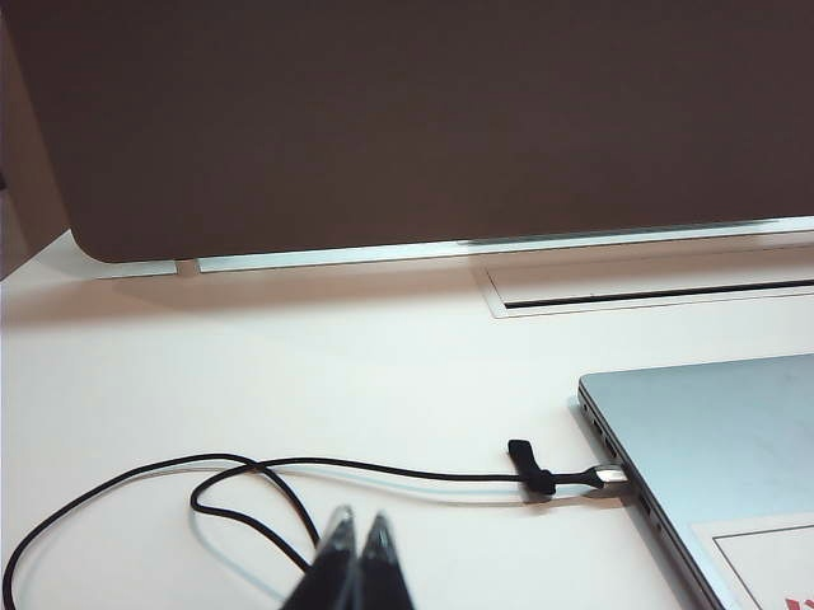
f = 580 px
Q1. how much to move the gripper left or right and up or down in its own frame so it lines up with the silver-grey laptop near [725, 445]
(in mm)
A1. 178 mm to the right and 144 mm down

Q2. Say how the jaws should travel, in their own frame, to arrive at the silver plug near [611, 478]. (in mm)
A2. 112 mm to the right, 153 mm down and 165 mm forward

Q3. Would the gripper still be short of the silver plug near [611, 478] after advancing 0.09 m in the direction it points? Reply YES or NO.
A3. YES

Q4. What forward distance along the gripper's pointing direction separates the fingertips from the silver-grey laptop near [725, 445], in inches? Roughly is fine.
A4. 7 in

